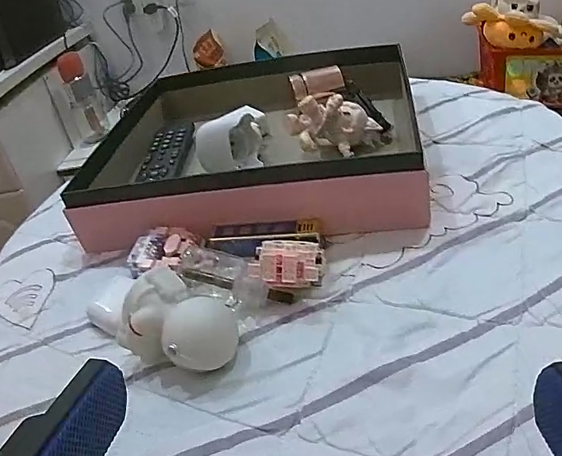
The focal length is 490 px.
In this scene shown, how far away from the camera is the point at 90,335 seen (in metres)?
0.316

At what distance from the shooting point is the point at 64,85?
1.195 meters

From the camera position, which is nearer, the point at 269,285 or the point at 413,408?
the point at 413,408

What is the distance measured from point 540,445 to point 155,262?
26.5 cm

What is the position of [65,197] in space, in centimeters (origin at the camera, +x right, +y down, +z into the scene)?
(-17.5, -2.4, 36.9)

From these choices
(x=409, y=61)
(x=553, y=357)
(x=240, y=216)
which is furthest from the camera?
(x=409, y=61)

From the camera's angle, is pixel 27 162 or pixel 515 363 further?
pixel 27 162

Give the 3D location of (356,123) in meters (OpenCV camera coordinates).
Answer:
(0.063, -0.090, 0.409)

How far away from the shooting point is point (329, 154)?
43.1 cm

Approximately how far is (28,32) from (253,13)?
64.4 cm

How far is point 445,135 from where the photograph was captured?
1.386 feet

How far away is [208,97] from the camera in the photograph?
1.783 feet

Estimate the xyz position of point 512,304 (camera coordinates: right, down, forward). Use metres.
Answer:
(0.135, 0.045, 0.262)

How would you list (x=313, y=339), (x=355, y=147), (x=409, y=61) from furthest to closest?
(x=409, y=61) → (x=355, y=147) → (x=313, y=339)

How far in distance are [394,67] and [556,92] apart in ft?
2.487

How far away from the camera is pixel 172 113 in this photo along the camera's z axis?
0.557 metres

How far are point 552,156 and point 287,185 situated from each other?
0.746 feet

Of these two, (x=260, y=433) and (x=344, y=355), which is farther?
(x=344, y=355)

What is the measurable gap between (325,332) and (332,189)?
100 mm

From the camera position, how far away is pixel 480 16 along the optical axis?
96.5 centimetres

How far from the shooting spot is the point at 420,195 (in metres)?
0.320

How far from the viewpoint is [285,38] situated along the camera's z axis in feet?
4.318

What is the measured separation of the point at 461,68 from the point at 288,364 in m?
1.235
